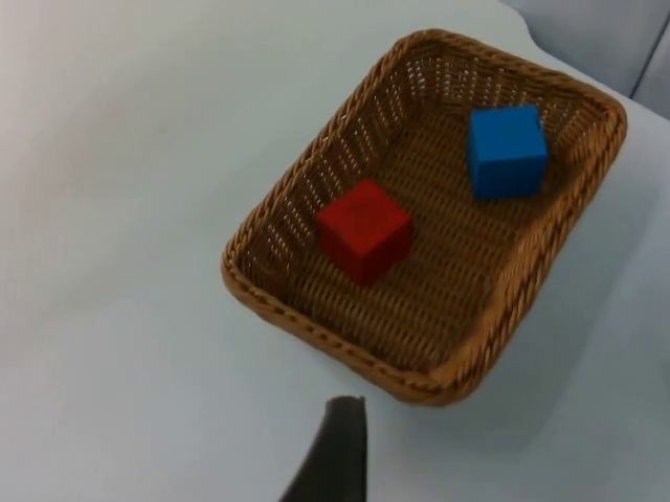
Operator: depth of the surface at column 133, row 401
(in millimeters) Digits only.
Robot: 458
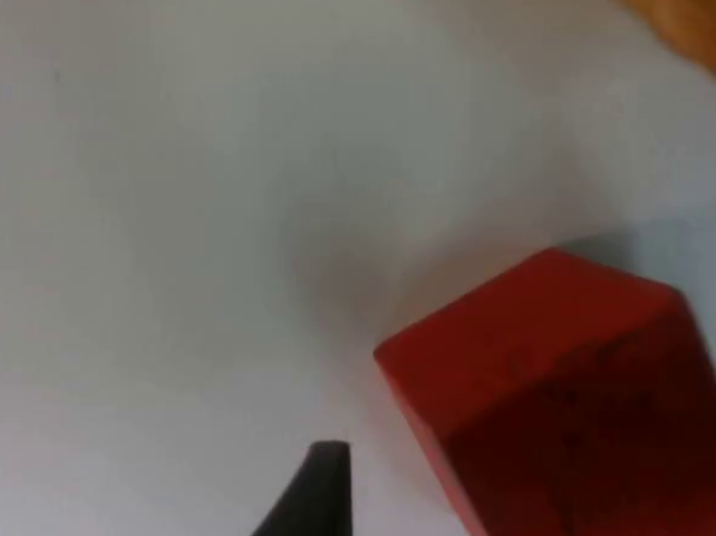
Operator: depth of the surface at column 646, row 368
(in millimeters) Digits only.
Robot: 121
